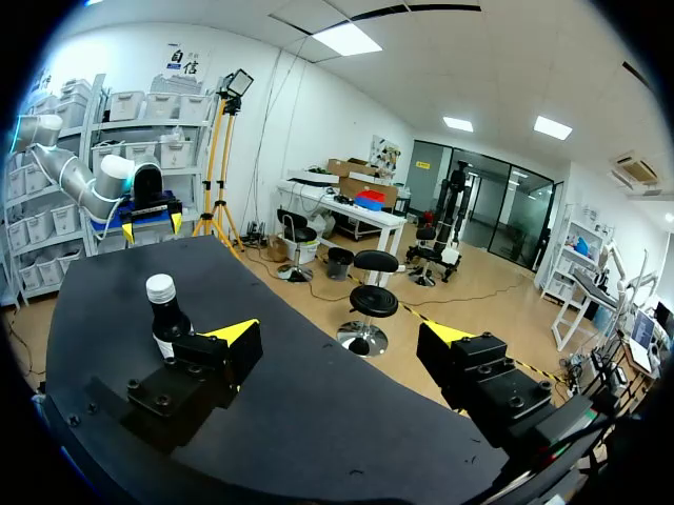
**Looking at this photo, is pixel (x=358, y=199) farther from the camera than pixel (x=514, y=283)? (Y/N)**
N

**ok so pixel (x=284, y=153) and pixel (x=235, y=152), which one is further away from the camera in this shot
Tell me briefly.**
Pixel (x=284, y=153), by depth.

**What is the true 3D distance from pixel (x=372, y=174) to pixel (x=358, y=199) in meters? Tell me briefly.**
Estimated: 1.49 m.

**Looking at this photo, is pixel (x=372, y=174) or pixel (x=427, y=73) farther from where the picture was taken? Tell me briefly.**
pixel (x=372, y=174)

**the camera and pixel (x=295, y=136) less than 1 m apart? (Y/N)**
N

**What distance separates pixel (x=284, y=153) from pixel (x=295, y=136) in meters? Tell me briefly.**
They're about 0.28 m apart.

